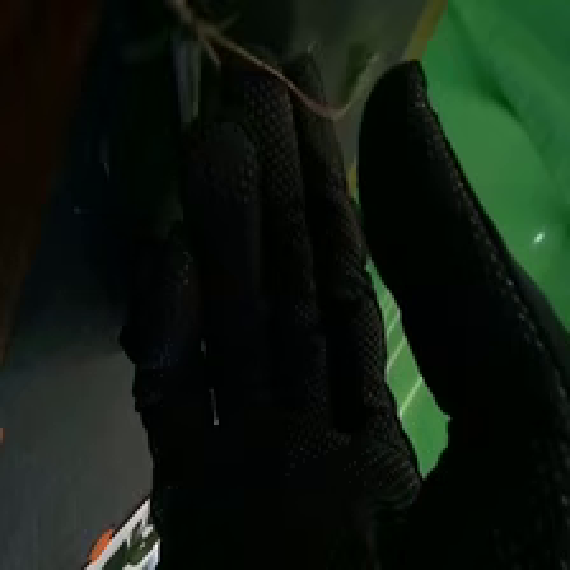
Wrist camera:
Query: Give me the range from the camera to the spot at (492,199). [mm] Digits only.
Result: 1110
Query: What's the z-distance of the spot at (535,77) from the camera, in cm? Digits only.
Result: 102.9
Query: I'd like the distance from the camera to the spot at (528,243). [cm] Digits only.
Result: 109.0
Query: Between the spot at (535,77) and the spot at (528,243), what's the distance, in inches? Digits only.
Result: 13.3
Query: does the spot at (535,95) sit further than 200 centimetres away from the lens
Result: No.
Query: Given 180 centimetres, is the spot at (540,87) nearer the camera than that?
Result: Yes.
